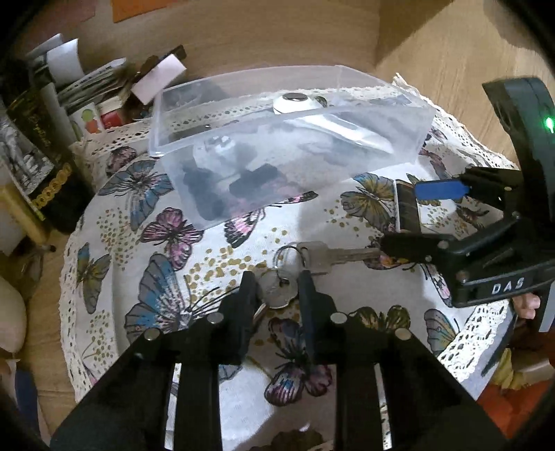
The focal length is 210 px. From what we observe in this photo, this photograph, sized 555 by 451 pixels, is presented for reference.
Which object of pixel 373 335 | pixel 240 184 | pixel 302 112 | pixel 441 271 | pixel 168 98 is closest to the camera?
pixel 373 335

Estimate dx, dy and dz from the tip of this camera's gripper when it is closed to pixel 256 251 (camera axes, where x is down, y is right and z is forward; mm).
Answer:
(-17, -14, 9)

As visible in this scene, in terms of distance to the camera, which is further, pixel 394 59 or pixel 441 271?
pixel 394 59

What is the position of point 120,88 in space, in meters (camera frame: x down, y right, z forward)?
(-0.159, -0.185, 0.159)

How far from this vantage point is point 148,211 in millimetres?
158

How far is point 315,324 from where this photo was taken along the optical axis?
0.08 meters

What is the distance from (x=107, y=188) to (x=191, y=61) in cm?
23.7

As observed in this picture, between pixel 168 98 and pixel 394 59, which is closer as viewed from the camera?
pixel 168 98

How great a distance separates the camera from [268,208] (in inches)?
6.37

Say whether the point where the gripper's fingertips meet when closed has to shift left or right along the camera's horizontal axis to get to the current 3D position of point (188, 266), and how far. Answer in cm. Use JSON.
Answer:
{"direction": "left", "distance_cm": 5.8}

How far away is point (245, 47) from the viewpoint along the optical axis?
0.26 meters

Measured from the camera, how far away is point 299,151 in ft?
0.44

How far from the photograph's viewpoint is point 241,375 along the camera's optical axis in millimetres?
92

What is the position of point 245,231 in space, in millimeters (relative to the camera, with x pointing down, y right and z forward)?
(5, -22, 147)

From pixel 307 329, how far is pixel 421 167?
233mm

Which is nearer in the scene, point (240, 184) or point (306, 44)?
point (240, 184)

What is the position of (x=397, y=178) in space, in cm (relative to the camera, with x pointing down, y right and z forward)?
(-4.6, 12.3, 19.0)

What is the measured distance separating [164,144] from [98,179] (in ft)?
0.59

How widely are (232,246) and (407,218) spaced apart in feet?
0.44

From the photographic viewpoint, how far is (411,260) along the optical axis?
114mm

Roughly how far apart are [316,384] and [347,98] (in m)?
0.34

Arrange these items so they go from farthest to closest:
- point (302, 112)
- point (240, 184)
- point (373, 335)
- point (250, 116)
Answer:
point (250, 116)
point (240, 184)
point (302, 112)
point (373, 335)

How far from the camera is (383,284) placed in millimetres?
125

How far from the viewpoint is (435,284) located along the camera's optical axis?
12.0 centimetres

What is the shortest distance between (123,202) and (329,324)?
0.20 meters

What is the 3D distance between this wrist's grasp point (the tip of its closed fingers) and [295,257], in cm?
1.9

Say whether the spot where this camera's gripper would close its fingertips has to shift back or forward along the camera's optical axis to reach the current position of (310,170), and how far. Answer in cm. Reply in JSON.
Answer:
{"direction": "forward", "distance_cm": 2.3}
